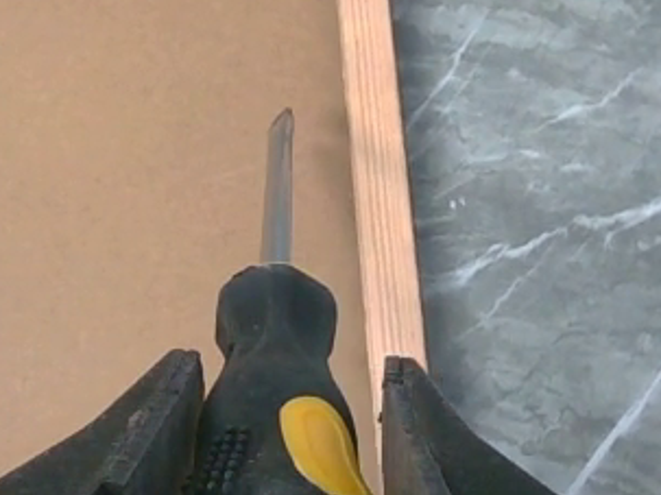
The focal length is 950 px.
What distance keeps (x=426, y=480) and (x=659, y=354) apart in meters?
0.179

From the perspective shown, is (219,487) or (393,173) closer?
(219,487)

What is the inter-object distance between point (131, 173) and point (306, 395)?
0.175 metres

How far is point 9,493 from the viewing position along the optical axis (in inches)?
3.54

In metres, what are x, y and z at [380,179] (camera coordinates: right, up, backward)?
(0.014, 0.018, -0.260)

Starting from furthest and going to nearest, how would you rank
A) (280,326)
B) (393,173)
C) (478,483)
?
(393,173), (280,326), (478,483)

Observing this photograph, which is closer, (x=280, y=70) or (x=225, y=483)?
(x=225, y=483)

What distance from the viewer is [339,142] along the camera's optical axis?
27.9 cm

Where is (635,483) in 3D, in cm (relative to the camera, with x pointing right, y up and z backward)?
(8.0, -6.2, -24.7)

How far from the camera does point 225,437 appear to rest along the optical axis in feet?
0.391

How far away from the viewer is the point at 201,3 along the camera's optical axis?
297mm

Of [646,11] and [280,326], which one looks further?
[646,11]

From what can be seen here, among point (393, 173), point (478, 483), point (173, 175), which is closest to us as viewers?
point (478, 483)

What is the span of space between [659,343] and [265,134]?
12.6 cm

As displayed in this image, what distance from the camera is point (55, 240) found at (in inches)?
11.01

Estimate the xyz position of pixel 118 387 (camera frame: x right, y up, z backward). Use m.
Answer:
(-0.060, -0.039, -0.265)

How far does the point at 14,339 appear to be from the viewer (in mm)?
273

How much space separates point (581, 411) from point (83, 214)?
0.153 metres

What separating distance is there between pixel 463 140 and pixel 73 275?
4.75 inches

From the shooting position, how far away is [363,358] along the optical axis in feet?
0.852

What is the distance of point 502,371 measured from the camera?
0.849 ft

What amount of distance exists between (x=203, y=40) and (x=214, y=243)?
6.6cm

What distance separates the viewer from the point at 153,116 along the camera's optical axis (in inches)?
11.33
